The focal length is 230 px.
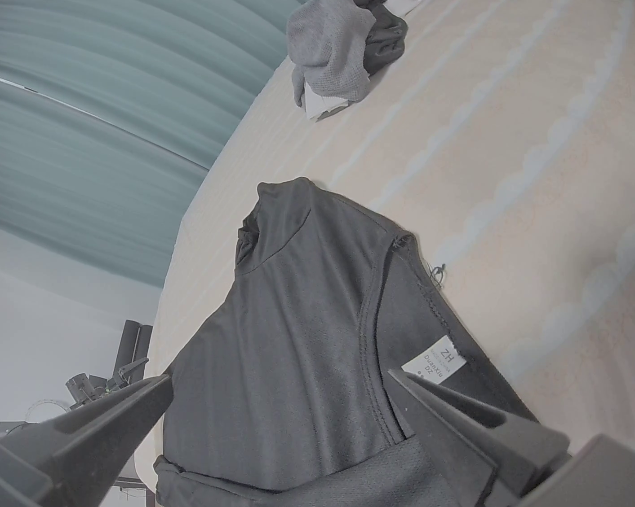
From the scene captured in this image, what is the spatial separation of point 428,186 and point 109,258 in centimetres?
263.1

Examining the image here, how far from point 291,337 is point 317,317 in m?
0.036

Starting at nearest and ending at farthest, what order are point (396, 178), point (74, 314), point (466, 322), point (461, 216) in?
1. point (466, 322)
2. point (461, 216)
3. point (396, 178)
4. point (74, 314)

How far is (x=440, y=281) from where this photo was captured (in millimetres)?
143

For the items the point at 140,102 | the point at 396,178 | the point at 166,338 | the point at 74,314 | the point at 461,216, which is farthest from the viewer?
the point at 74,314

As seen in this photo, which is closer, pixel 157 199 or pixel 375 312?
pixel 375 312

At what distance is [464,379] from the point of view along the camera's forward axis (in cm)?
10.8

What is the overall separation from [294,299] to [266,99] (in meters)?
0.880

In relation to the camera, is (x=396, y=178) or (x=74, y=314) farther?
(x=74, y=314)

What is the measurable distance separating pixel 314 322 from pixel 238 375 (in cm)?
13.9

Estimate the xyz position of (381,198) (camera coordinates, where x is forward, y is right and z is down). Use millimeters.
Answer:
(206, 57, -49)

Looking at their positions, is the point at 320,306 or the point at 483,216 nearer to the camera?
the point at 483,216

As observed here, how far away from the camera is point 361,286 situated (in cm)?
18.0

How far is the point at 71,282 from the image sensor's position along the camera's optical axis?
1.432 m

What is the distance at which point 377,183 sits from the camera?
0.709 ft

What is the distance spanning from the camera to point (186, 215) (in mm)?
1303

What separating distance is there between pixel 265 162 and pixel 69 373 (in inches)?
95.12

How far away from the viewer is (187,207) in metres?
1.627

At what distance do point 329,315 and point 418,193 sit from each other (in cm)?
12.1

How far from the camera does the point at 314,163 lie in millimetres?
315

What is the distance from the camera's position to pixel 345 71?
0.252 metres

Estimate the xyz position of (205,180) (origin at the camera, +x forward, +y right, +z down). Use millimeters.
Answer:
(1241, -652, -443)

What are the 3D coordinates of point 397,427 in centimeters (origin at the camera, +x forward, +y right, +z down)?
(11.7, 5.2, 10.2)
